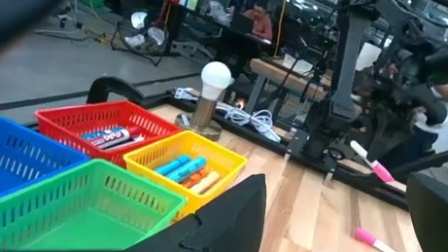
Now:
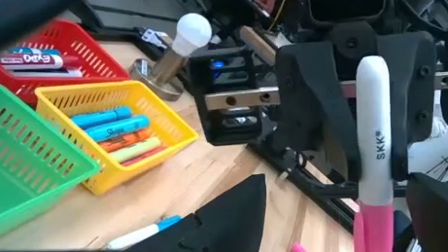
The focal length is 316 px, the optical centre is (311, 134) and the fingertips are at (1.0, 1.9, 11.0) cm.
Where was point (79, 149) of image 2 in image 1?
[167, 190]
